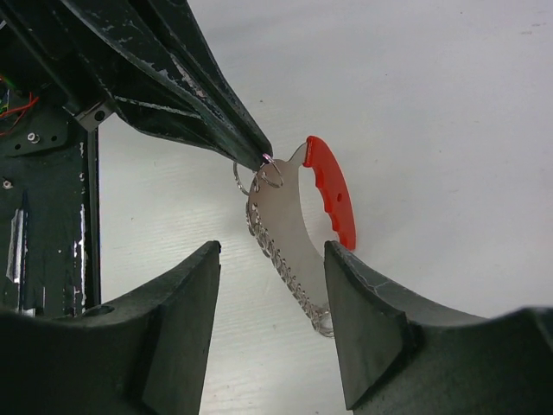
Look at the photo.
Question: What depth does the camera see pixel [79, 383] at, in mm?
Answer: Roughly 47 mm from the viewpoint.

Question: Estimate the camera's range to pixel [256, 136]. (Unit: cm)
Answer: 15.6 cm, roughly.

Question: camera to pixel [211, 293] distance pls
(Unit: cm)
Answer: Approximately 12.3 cm.

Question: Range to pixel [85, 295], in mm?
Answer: It's 300 mm away.

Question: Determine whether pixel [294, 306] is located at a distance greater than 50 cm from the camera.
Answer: no

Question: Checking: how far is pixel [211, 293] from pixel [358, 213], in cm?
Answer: They're about 19.9 cm apart.

